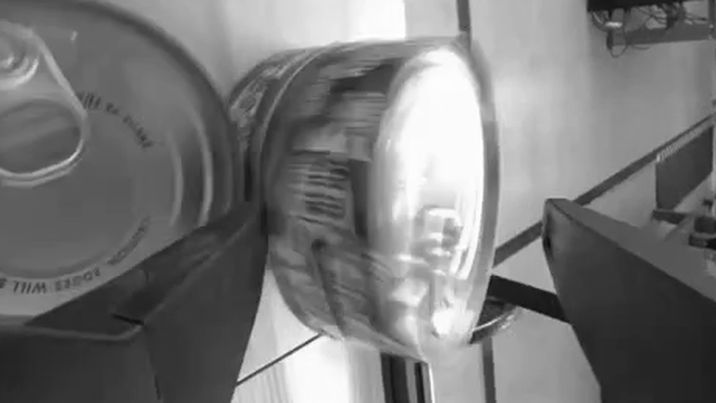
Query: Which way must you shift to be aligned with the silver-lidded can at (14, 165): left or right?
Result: left
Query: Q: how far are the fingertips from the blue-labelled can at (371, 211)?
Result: 1.6 centimeters
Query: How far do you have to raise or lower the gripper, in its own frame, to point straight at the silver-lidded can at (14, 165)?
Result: up by 1.4 centimeters
